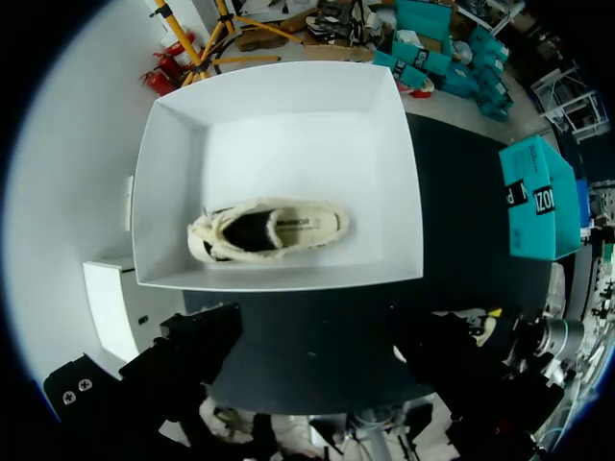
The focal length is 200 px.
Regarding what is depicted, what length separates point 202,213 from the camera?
0.339 metres

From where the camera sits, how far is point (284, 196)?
1.113 feet

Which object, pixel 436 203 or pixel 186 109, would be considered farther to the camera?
pixel 436 203

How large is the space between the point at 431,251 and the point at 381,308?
0.481ft

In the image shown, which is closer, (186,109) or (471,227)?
(186,109)

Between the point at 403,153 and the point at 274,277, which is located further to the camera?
the point at 274,277

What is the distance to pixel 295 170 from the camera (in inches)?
13.36

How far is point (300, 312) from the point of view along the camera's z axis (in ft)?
1.123

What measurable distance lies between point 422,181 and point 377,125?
0.139 meters

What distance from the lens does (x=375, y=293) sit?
0.343 meters

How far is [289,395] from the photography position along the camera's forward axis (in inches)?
13.53

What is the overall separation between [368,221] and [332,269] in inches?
4.20

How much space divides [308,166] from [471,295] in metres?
0.448

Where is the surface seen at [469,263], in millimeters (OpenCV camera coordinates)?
(342, 61, 344)

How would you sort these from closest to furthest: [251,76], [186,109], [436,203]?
1. [251,76]
2. [186,109]
3. [436,203]

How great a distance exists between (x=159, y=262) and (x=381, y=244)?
373 mm

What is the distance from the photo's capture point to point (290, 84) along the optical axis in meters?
0.247

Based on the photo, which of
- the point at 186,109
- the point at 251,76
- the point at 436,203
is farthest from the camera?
the point at 436,203

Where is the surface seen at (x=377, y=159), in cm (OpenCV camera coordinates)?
(11.4, -13.4, 33.0)

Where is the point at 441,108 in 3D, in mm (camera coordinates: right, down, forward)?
(993, -986, 1100)

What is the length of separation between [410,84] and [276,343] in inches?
59.66

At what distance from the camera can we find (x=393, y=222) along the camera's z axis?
0.933 ft

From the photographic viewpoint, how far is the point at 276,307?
0.342m
